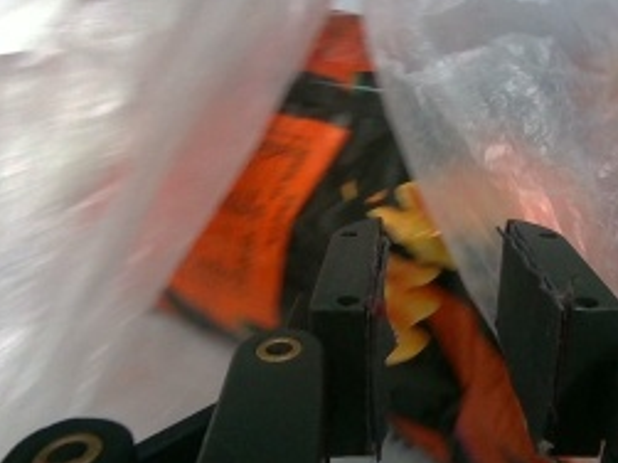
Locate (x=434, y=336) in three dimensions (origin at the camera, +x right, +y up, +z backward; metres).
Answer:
(0.032, -0.026, -0.131)

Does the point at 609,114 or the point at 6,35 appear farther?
the point at 6,35

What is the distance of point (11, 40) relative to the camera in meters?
0.355

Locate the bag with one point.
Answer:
(562, 126)

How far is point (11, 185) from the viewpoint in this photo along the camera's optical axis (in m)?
0.276

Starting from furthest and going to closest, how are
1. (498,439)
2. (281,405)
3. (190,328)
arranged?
(190,328) → (498,439) → (281,405)

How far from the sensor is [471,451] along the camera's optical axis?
13.4 cm

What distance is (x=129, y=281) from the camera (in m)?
0.222

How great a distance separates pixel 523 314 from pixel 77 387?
17.0cm

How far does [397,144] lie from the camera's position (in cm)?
17.0

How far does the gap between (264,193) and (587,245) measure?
0.103 metres

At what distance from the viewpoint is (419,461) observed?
6.39 inches

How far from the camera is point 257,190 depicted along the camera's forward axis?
18.0 cm

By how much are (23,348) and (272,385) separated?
0.183 metres

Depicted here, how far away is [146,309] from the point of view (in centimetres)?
21.5

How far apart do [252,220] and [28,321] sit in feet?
0.356

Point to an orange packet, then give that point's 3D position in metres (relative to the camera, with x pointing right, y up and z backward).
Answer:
[269, 215], at (-0.012, 0.005, -0.173)

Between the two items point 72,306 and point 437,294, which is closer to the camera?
point 437,294

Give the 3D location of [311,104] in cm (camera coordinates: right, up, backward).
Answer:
(0.2, 4.5, -19.6)
